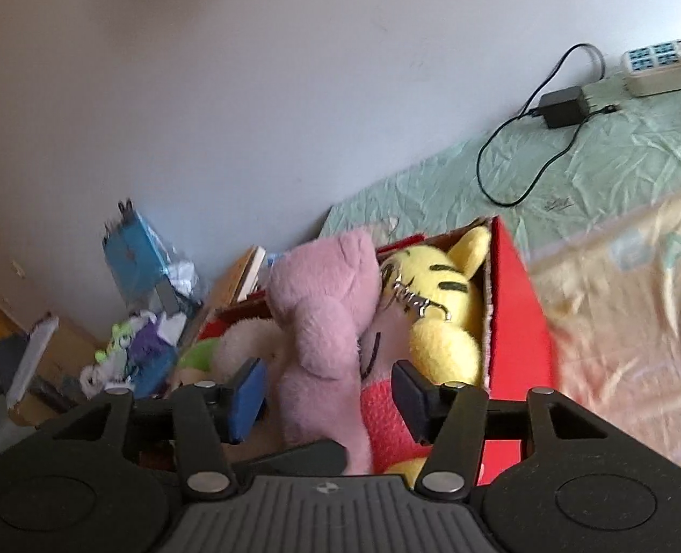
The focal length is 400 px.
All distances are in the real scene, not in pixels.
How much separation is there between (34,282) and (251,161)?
1.38 m

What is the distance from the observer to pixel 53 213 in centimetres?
101.1

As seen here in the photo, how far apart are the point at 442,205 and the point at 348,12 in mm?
322

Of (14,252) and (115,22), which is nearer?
(115,22)

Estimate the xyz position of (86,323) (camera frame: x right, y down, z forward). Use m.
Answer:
(-1.107, 0.212, 1.484)

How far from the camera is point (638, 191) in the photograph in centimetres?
30.3

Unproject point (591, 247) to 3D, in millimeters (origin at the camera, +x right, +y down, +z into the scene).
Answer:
(228, -25, 310)

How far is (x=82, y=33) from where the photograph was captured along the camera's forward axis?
57.6 centimetres

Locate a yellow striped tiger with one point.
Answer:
(440, 306)

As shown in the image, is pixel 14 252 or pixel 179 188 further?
pixel 14 252

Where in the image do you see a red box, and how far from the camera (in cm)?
[521,317], 21.0 cm

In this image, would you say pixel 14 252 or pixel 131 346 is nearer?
pixel 131 346

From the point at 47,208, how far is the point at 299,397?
4.131ft

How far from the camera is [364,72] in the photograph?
0.57 meters

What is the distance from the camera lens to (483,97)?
54.5 cm

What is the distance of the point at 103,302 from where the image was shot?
129.2 cm

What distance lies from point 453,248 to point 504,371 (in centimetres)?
7.6

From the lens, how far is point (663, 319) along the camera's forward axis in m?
0.22

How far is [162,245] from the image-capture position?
0.90m
